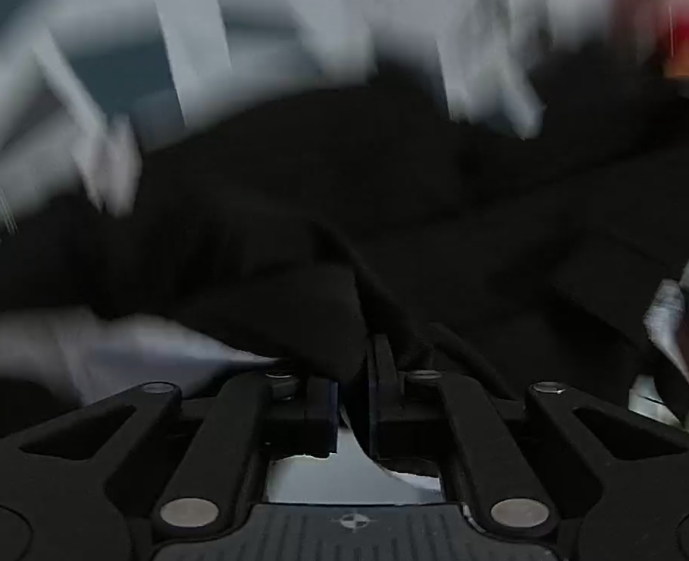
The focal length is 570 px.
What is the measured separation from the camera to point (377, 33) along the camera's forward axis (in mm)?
615

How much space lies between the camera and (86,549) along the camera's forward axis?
54 millimetres

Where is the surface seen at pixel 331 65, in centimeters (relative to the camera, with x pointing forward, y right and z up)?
(54.4, -1.3, 21.5)

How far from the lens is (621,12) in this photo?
2.196 feet

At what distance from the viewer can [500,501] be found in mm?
65

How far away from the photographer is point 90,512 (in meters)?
0.061

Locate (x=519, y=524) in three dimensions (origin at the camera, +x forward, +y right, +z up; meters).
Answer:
(0.061, 0.020, -0.029)

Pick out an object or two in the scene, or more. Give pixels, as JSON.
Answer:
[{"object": "black garment", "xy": [427, 199]}]

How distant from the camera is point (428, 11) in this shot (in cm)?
60.7

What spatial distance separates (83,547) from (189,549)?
0.040ft

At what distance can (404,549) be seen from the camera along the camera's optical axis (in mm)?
59

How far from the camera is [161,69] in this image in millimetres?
428
